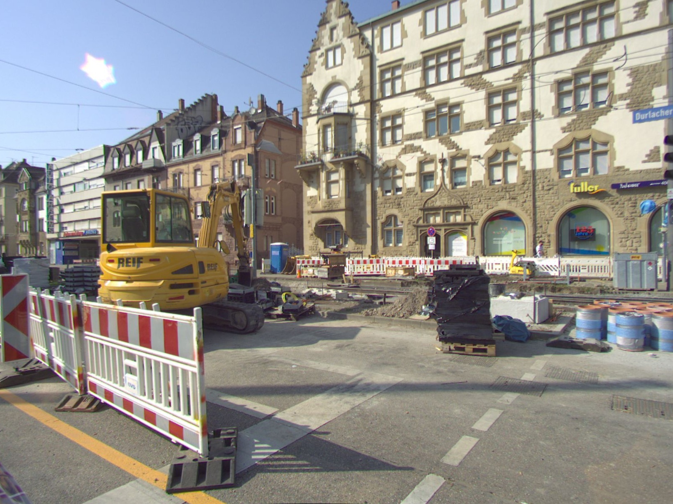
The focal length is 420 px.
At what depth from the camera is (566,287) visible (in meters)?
15.3

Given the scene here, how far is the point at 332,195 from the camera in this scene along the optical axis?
108 ft

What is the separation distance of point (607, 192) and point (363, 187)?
1537cm

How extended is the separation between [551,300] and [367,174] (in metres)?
24.7

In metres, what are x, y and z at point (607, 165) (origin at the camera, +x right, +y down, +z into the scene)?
(14.81, -4.63, 23.81)

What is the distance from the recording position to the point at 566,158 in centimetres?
2495

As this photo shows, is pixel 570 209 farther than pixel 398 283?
Yes

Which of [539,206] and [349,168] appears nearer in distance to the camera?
[539,206]

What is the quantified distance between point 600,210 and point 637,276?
10.8m

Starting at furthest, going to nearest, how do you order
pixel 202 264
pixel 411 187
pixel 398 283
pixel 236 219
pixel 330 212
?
pixel 330 212 → pixel 411 187 → pixel 398 283 → pixel 236 219 → pixel 202 264

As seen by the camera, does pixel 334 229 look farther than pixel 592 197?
Yes

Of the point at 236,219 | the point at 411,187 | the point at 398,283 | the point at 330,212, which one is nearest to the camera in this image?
the point at 236,219

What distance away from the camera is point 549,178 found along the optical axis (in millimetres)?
25240

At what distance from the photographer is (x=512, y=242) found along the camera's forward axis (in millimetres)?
27106

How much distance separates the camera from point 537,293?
763 centimetres

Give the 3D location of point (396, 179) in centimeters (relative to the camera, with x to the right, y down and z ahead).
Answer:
(434, -520, 3104)

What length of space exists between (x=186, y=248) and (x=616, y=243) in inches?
952

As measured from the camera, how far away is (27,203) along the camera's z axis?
6884 centimetres

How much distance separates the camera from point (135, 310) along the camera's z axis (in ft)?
20.5

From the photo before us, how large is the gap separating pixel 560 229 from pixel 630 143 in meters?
5.47

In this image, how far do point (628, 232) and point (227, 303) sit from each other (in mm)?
23241

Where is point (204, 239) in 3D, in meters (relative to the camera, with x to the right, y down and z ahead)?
(-2.75, -0.26, 8.56)

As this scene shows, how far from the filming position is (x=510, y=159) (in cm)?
2667
